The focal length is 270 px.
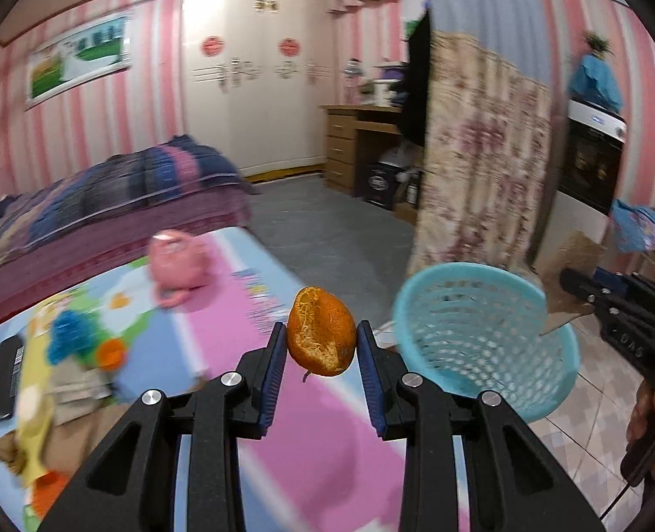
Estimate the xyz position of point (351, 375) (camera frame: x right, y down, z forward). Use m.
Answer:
(0.023, 0.101, 0.234)

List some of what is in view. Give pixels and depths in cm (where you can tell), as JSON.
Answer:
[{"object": "blue plastic basket", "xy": [485, 335], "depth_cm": 38.2}, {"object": "pink toy", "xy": [178, 266], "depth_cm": 29.5}, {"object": "black remote", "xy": [4, 378]}, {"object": "orange peel", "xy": [321, 331], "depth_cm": 11.4}, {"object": "colourful mat", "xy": [321, 456], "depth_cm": 16.7}, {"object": "blue pom-pom", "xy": [69, 335]}]

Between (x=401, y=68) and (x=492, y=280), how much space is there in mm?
1901

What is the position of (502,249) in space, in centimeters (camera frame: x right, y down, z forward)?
(80.1, -7.4, 103.4)

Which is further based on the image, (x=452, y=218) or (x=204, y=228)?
(x=204, y=228)

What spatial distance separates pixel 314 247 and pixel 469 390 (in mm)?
1118

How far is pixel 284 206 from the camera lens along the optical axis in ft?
6.319

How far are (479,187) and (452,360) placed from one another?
57.9 centimetres

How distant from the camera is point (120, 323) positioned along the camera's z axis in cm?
26.8

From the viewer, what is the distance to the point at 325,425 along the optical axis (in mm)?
191

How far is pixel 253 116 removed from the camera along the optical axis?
211.9 centimetres

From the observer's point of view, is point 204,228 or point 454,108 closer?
point 454,108

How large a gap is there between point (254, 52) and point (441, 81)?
2.140m

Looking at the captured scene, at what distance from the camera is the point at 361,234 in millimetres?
1557

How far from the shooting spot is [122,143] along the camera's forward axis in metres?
1.925

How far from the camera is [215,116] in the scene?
1922 mm

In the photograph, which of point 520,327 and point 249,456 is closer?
point 249,456

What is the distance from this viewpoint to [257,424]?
0.062 meters
